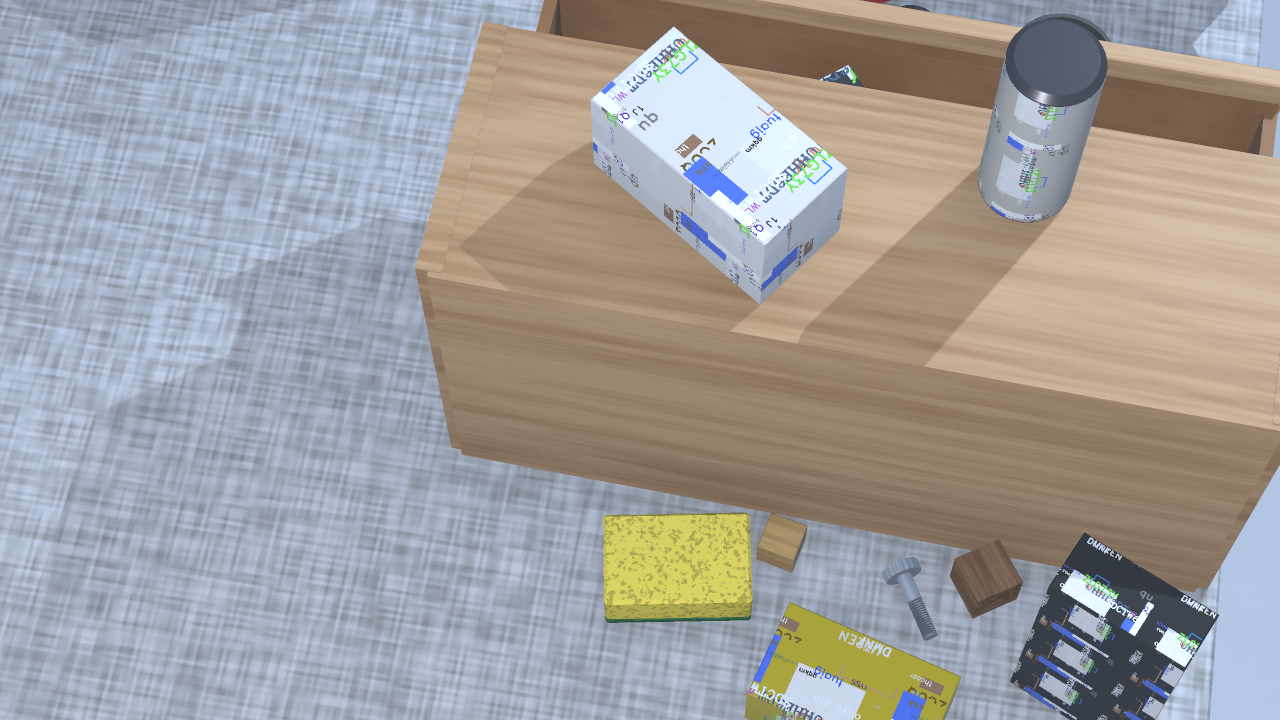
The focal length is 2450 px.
In camera coordinates, the can near (1041, 119) has a depth of four feet.
From the lens, the sponge near (677, 567) is about five feet away.
Between point (137, 464) and point (1222, 716), the one lying at greater depth is point (1222, 716).
Seen from the camera, the cube near (781, 542) lies at a depth of five feet.
The box near (843, 676) is at a depth of five feet.
Point (1227, 588) lies at roughly eight feet from the camera.
Of the two, point (1163, 10) and point (1031, 646), the one nearest the camera is point (1031, 646).
